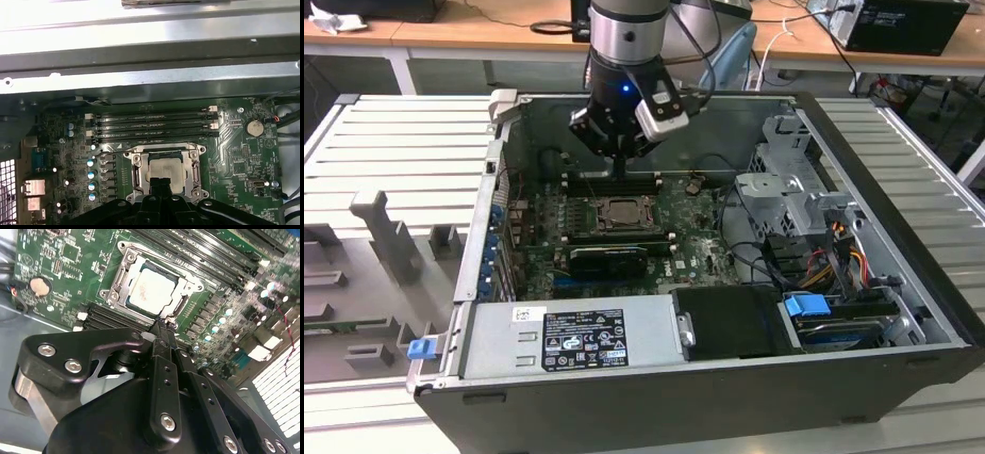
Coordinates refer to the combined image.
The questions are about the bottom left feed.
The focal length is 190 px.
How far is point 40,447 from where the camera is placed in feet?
0.401

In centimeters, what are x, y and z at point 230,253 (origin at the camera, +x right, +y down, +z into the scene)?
(8.2, -8.8, 18.6)

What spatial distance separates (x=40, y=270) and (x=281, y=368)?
288mm

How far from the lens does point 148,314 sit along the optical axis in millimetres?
224

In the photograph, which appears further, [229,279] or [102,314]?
[102,314]

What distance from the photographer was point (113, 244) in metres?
0.185

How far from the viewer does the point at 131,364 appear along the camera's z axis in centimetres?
11.1

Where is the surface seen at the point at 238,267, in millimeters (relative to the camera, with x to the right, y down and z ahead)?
(93, -76, 193)

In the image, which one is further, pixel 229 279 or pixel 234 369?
pixel 234 369

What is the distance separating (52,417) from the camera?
6.1 centimetres

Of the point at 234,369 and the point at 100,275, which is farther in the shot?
the point at 234,369

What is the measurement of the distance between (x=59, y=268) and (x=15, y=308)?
7.8cm

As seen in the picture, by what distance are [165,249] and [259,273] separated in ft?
0.314

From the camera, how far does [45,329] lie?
0.724ft

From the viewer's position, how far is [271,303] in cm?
20.4

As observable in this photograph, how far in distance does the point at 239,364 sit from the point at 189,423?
8.51 inches

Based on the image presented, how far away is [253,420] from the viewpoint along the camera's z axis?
8.7cm
